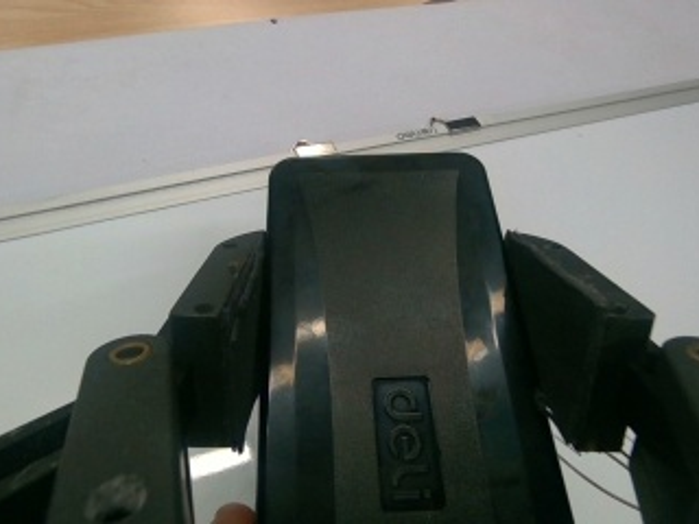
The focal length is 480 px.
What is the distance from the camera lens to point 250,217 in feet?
0.662

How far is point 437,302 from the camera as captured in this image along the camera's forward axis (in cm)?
8.5

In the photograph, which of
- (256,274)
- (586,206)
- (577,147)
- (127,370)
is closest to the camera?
(127,370)

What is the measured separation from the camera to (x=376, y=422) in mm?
73

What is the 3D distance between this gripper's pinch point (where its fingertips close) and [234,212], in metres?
0.108

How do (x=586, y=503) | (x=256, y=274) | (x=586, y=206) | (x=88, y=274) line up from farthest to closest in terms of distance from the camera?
(x=586, y=206) > (x=88, y=274) > (x=586, y=503) > (x=256, y=274)

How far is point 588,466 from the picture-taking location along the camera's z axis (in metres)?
0.158

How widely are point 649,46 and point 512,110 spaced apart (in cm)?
16.5

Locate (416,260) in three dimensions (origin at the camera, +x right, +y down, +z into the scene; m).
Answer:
(0.012, 0.000, 0.089)

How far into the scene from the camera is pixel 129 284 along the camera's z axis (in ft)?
0.582

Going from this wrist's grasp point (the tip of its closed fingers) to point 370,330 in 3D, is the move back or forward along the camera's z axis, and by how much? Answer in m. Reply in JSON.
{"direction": "back", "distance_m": 0.031}

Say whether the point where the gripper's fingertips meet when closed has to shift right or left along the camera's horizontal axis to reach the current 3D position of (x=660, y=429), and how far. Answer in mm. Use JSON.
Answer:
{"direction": "right", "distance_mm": 33}

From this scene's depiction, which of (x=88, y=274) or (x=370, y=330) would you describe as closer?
(x=370, y=330)

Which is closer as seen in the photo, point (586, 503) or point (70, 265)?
point (586, 503)

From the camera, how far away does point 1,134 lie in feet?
0.734

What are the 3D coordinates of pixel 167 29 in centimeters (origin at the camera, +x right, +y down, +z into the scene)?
(-11.3, -14.5, 29.0)

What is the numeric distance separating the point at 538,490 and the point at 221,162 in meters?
0.199

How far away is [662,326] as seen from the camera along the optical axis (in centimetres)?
19.6

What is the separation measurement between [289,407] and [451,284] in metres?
0.036

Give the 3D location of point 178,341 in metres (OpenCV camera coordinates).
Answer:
(-0.025, 0.011, 0.068)

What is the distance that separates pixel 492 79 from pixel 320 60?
107 millimetres

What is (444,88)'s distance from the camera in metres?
0.284

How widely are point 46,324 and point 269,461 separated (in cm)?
13.5

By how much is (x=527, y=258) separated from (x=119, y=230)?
0.164m

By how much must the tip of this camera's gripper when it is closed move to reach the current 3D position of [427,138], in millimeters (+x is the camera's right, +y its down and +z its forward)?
(32, -64, 126)

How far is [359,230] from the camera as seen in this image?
0.092m

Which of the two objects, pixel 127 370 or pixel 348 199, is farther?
pixel 348 199
